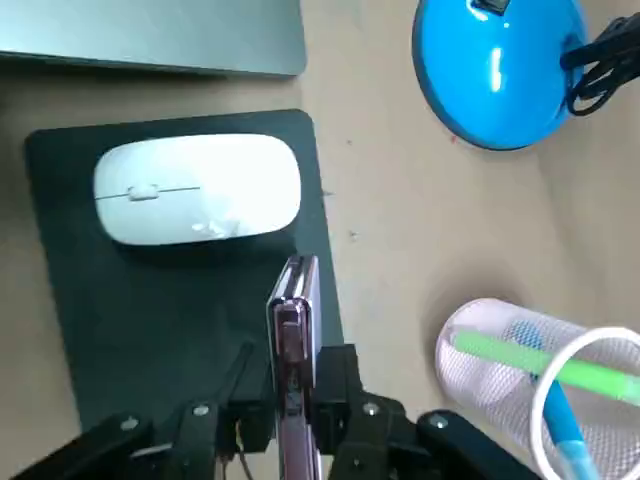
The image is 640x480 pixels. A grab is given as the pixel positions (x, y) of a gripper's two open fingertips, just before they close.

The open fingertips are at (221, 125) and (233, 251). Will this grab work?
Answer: Yes

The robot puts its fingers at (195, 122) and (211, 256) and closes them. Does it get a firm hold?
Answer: Yes

